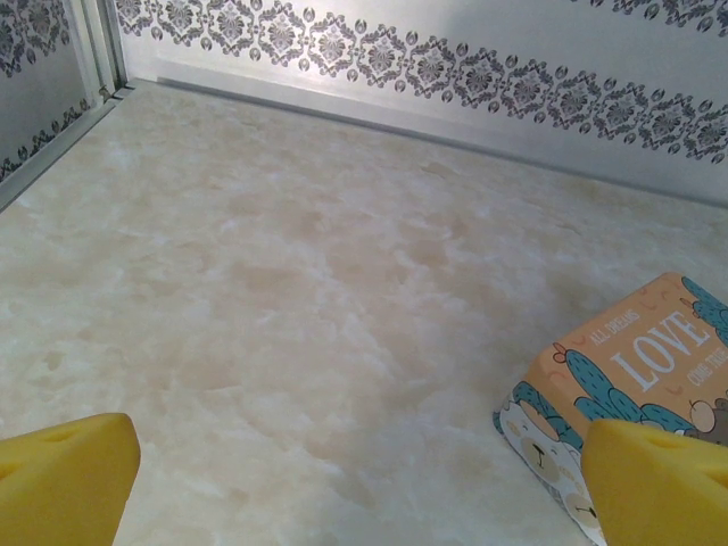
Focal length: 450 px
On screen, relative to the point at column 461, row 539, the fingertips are higher.
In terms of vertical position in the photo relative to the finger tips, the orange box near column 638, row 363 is further up.
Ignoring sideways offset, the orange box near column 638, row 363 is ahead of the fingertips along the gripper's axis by 0.145 meters.
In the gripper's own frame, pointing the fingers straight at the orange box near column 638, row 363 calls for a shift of 0.165 meters to the right and 0.089 meters down.
